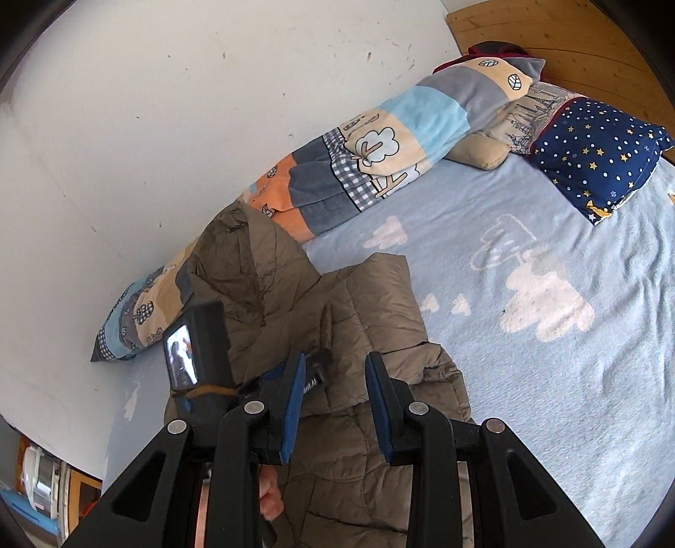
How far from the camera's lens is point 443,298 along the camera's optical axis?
12.74 inches

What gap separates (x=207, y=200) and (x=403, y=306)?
3.286ft

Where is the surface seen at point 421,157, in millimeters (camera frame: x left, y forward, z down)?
(-182, 461, -272)

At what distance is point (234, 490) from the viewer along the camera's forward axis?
43 millimetres

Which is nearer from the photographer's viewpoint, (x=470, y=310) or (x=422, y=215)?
(x=470, y=310)

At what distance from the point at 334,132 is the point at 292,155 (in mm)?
174

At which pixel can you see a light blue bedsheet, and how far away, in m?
(549, 337), 0.207 m

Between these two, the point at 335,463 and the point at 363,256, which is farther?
the point at 363,256

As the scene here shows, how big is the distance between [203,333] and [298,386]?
9.4 cm

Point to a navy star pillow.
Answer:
[599,156]

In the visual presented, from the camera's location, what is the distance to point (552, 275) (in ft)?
0.80

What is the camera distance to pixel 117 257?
3.381 ft

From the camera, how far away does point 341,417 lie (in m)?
0.25

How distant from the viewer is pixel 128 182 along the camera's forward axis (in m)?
0.81

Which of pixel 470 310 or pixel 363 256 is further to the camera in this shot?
pixel 363 256

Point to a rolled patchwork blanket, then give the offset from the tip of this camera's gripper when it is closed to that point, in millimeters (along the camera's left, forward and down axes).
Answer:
[359, 160], offset (-55, 373, -311)

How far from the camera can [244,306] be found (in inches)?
19.88

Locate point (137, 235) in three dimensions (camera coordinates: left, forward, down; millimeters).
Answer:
(949, 988, -268)

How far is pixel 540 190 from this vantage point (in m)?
0.33

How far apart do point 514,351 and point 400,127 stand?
1.495ft
